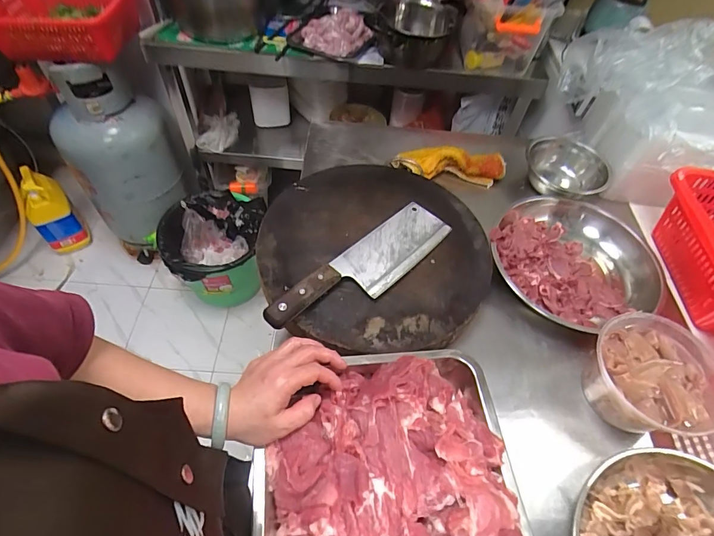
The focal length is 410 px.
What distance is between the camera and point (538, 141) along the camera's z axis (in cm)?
71.9

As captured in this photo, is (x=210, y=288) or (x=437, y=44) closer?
(x=437, y=44)

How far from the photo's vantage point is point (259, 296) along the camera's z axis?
1.423 meters

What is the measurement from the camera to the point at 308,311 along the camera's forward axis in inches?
20.57

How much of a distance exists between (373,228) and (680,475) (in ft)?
1.535

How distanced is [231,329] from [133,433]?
1295 mm

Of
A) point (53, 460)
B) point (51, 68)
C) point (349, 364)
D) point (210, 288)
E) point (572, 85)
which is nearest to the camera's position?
point (53, 460)

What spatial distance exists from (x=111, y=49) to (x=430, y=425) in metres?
1.185

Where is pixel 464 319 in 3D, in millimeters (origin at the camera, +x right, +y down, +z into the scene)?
(139, 66, 522)

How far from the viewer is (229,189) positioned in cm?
137.3

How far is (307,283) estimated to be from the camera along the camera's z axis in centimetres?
52.0

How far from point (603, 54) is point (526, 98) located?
31.5 cm

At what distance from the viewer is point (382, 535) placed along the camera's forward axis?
0.366 m

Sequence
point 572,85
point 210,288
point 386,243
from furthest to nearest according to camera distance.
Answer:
point 210,288 > point 572,85 > point 386,243

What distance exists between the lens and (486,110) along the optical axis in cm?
108.5

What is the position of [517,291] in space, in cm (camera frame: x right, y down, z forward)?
(22.5, 3.3, 57.0)

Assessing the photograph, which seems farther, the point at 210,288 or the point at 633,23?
the point at 210,288

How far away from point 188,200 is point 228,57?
549 mm

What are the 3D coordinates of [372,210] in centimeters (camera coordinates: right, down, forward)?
(2.4, -8.8, 62.7)

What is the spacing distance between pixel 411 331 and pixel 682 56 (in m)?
0.586

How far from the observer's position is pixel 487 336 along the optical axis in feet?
1.846

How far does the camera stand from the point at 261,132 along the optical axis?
1.308 metres

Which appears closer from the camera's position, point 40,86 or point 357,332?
point 357,332
